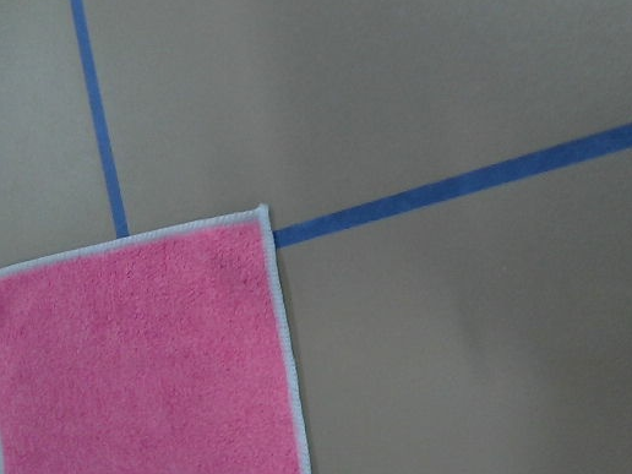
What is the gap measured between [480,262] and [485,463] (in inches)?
3.67

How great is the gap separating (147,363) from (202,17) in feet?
0.683

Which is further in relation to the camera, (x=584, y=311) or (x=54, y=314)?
(x=54, y=314)

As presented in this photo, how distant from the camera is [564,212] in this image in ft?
0.804

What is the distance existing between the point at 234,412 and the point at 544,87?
23.0 centimetres

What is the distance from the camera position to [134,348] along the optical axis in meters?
0.350

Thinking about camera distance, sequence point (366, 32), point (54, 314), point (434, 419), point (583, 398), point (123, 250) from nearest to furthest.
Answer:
point (583, 398) → point (434, 419) → point (366, 32) → point (123, 250) → point (54, 314)

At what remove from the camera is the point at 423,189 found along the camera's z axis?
0.898 feet

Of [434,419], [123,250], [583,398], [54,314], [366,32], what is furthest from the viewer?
[54,314]

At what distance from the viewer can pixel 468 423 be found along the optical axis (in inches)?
10.25

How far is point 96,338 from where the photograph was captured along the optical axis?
364mm

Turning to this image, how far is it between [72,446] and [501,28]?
354 millimetres

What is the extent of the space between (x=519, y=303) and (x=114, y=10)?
11.97 inches

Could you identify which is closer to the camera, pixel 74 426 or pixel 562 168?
pixel 562 168

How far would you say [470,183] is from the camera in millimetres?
264

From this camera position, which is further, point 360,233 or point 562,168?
point 360,233

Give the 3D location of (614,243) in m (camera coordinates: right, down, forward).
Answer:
(0.126, 0.003, 0.236)

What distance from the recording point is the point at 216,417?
0.320m

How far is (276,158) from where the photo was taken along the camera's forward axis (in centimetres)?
31.1

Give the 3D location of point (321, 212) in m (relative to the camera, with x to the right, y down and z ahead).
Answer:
(0.003, -0.013, 0.298)

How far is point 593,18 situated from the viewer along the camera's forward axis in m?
0.243

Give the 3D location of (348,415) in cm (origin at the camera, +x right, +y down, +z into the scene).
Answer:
(1.7, 9.2, 28.7)

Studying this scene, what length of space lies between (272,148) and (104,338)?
16.5 centimetres
